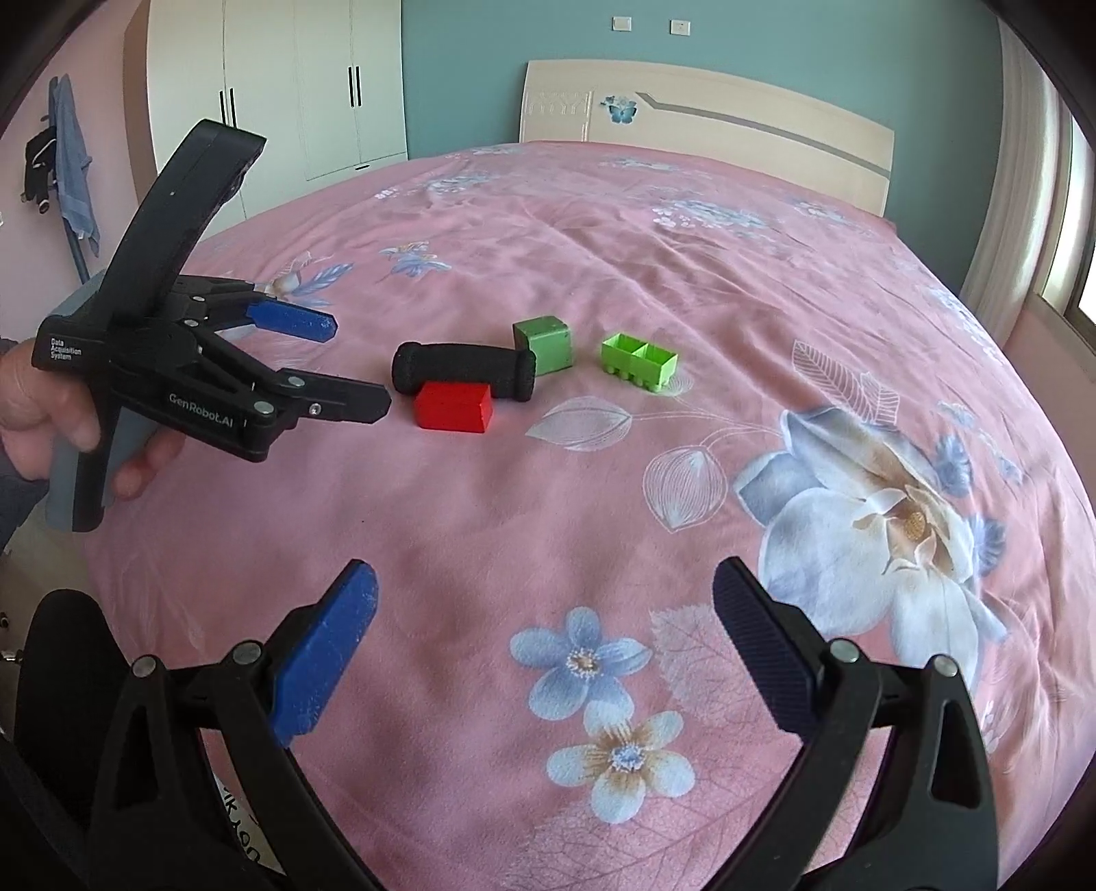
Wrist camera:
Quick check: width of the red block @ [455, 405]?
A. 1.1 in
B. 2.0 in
A

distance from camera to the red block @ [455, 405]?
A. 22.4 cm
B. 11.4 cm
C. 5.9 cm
A

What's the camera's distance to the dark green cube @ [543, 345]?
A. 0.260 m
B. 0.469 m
A

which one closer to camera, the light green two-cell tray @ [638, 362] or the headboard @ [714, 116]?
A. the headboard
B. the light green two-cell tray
B

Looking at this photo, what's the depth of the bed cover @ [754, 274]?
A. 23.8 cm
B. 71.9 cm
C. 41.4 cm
C

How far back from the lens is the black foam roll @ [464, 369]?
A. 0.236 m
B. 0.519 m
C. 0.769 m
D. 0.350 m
A

